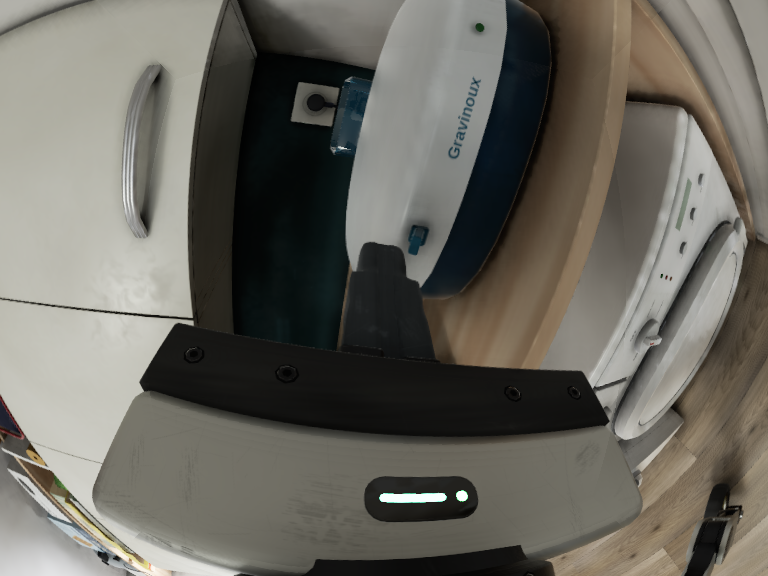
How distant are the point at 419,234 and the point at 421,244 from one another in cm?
1.6

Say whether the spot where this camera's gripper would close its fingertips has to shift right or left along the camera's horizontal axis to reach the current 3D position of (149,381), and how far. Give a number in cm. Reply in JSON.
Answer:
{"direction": "left", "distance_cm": 4.3}

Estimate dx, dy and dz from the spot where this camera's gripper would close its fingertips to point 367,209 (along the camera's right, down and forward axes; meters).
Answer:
(-0.011, -0.050, 0.091)

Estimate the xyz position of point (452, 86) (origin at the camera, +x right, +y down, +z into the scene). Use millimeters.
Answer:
(39, -115, 147)

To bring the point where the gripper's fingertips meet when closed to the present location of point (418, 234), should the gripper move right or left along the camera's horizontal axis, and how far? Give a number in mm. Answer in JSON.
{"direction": "right", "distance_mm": 23}

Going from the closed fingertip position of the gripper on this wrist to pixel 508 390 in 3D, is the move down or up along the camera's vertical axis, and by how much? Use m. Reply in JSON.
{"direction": "down", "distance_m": 0.037}

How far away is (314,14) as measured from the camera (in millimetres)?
288

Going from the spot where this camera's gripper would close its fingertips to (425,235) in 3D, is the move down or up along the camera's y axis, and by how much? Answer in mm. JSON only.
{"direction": "up", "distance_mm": 20}

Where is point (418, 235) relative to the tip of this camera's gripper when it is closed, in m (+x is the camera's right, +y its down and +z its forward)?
(0.023, -0.018, 0.026)

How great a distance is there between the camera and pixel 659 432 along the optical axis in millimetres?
565

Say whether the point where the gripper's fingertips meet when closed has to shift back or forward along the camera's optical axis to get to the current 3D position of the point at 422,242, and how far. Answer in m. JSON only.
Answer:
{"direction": "forward", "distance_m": 0.042}

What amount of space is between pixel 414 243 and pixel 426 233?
0.063 feet

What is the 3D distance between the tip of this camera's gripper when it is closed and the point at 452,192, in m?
0.073

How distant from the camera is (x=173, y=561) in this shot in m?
0.674

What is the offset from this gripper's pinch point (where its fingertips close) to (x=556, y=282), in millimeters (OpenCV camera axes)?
(109, 10, 18)

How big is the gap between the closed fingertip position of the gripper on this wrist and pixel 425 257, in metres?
0.069

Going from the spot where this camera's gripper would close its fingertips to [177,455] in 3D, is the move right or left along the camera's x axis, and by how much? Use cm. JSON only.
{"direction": "left", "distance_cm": 3.1}

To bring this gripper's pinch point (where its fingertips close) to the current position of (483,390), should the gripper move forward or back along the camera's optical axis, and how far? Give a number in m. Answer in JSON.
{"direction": "back", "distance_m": 0.088}

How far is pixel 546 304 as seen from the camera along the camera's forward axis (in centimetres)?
17.7
